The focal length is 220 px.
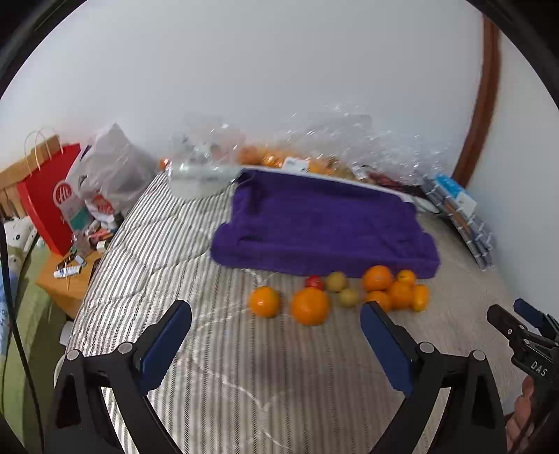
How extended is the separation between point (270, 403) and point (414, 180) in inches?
21.45

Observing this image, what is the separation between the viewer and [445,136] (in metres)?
0.49

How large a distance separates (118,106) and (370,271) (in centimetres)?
71.7

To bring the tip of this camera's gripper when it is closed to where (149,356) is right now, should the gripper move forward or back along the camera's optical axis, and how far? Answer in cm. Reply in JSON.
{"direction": "back", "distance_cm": 7.0}

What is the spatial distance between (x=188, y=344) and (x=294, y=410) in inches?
4.92

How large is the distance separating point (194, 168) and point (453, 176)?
85.4 centimetres

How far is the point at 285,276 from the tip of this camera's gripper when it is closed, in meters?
0.14

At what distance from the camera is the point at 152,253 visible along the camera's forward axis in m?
0.27

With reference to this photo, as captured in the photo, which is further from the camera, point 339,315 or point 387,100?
point 387,100

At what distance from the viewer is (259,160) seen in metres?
0.48

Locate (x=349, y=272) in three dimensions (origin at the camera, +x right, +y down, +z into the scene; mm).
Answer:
(97, 40, 272)

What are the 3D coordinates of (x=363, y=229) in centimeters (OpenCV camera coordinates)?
(15.3, -2.2, 35.7)

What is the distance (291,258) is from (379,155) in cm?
42.4

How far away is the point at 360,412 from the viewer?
0.15 m

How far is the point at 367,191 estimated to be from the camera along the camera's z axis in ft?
1.37

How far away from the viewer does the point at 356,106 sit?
1.499 ft

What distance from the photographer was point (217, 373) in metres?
0.17

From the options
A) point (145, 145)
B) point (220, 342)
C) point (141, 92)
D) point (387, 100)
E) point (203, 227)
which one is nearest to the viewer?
point (220, 342)

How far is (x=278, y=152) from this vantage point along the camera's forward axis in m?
0.48

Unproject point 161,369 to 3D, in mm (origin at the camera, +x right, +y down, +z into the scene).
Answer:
(-46, 51, 66)

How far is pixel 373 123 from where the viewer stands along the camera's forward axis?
484 millimetres

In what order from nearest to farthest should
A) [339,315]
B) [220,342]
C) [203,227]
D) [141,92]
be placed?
1. [220,342]
2. [339,315]
3. [203,227]
4. [141,92]

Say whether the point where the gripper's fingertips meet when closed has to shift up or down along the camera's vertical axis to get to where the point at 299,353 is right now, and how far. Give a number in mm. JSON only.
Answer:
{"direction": "down", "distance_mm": 81}

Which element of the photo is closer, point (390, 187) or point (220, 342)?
point (220, 342)

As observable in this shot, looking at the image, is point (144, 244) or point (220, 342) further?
point (144, 244)

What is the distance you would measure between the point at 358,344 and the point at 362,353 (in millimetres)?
12

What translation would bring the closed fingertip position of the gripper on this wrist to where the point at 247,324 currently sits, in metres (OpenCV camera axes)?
(-0.030, 0.054, 0.088)
